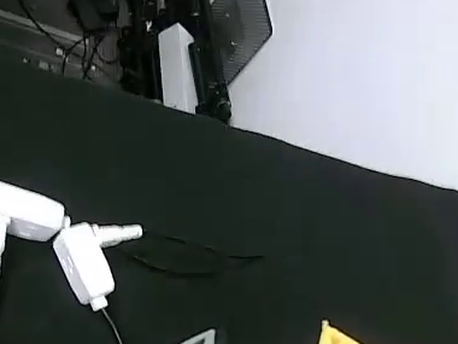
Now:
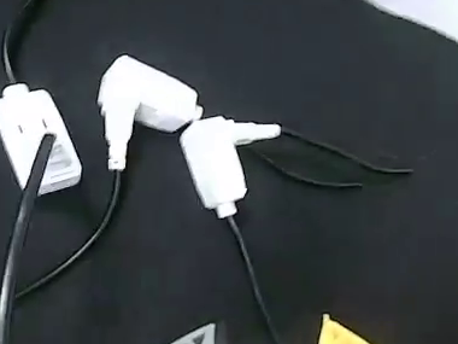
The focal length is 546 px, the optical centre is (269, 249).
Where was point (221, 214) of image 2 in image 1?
[95, 307]
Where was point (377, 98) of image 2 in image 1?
[228, 197]
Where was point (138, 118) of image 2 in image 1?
[10, 232]
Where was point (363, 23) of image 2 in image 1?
[210, 139]
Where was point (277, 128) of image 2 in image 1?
[139, 228]
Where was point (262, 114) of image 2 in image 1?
[123, 218]
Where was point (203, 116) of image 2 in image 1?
[71, 224]
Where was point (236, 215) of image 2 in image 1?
[108, 307]
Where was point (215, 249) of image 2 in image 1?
[90, 339]
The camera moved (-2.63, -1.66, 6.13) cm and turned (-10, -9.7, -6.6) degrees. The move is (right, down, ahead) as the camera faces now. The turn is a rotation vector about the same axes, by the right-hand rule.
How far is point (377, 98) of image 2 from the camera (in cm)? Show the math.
Match in image 1: (228, 197)
Lens distortion: small
With the camera's turn undone = (228, 197) rotated by (10, 9.7, 6.6) degrees = (333, 99)
Parallax in x = 333 - 377 = -44 px
Pixels from centre = 333 - 269 = 64 px
Depth = (focal length × move right - pixels from centre × move ahead) / parallax = (546 × (-2.63) - 64 × 6.13) / (-44) = (-1435.98 - 392.32) / (-44) = -1828.3 / (-44) = 41.6 cm
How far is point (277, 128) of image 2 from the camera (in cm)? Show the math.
Match in image 1: (139, 228)
Lens distortion: small
With the camera's turn undone = (139, 228) rotated by (10, 9.7, 6.6) degrees = (241, 123)
Parallax in x = 241 - 277 = -36 px
Pixels from centre = 241 - 269 = -28 px
Depth = (focal length × move right - pixels from centre × move ahead) / parallax = (546 × (-2.63) - (-28) × 6.13) / (-36) = (-1435.98 - (-171.64)) / (-36) = -1264.34 / (-36) = 35.1 cm
